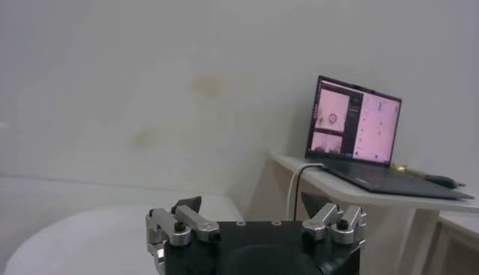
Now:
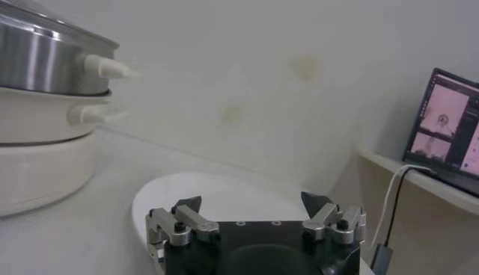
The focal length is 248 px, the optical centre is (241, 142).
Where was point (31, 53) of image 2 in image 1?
out of view
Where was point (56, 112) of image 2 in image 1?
out of view
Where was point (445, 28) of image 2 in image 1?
[324, 40]
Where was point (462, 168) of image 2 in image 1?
[354, 156]
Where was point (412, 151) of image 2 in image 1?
[312, 148]
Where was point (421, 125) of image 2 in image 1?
[316, 126]
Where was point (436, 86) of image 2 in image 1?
[322, 90]
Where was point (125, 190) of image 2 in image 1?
[10, 246]
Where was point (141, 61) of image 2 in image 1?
[32, 97]
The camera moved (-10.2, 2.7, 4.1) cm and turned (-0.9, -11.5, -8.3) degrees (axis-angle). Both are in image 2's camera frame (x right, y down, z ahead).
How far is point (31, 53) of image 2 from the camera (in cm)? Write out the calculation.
In image 1: out of view, so can't triangulate
Estimated depth ≈ 23.3 cm
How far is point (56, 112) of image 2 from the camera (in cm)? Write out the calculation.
In image 1: out of view, so can't triangulate
Estimated depth ≈ 27.1 cm
